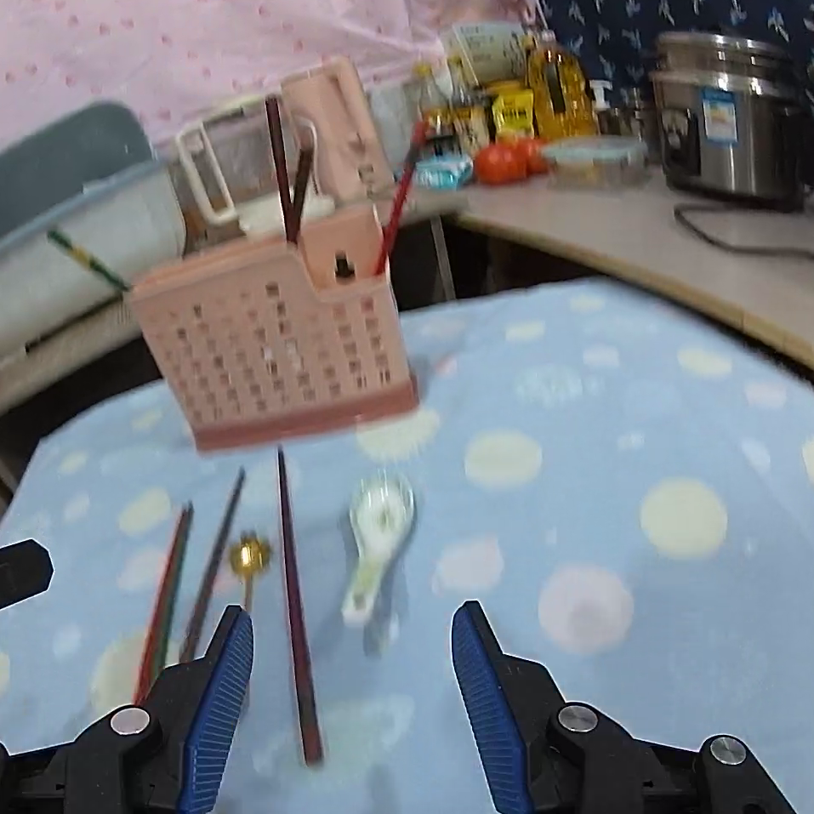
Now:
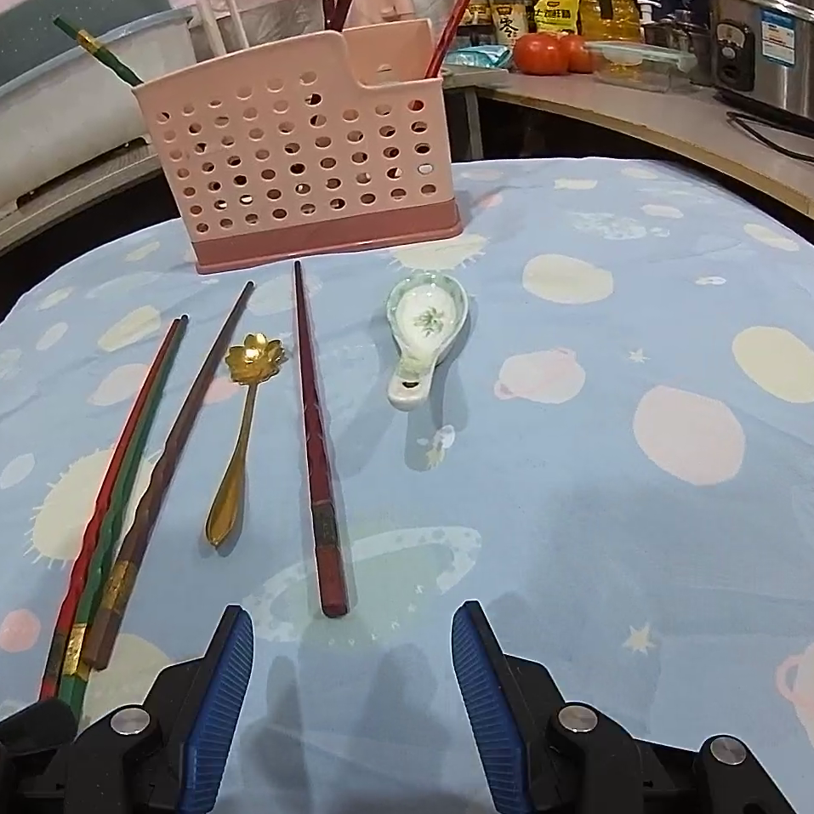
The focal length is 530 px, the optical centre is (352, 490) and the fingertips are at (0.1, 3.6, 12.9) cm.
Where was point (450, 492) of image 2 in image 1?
[394, 674]
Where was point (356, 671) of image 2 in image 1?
[329, 804]
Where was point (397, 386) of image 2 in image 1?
[351, 600]
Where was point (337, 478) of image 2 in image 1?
[313, 663]
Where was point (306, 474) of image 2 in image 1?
[291, 657]
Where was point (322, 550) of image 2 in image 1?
[303, 720]
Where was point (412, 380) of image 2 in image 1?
[362, 593]
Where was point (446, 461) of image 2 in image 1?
[391, 648]
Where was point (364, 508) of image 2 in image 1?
[332, 691]
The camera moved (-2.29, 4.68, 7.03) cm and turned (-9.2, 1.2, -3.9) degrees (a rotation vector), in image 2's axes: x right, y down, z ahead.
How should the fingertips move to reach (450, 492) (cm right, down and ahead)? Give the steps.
Match in image 1: (394, 674)
Lens distortion: too large to triangulate
Depth ≈ 17.4 cm
Right of the camera = (x - centre x) · depth / focal length = (450 - 352) · 17.4 / 530 = 3.2 cm
Down from the camera = (y - centre y) · depth / focal length = (492 - 490) · 17.4 / 530 = 0.1 cm
From the fingertips = (right, down, depth) - fingertips = (3.2, 0.1, 17.4) - (0.1, 3.6, 12.9) = (3.1, -3.5, 4.5) cm
Between the fingers? no
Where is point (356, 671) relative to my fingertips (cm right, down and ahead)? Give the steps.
Match in image 1: (329, 804)
Lens distortion: too large to triangulate
Depth ≈ 14.0 cm
Right of the camera ≈ 0.1 cm
Down from the camera ≈ 5.0 cm
From the fingertips = (right, down, depth) - fingertips = (0.1, 5.0, 14.0) - (0.1, 3.6, 12.9) = (0.0, 1.4, 1.1) cm
Between the fingers? maybe
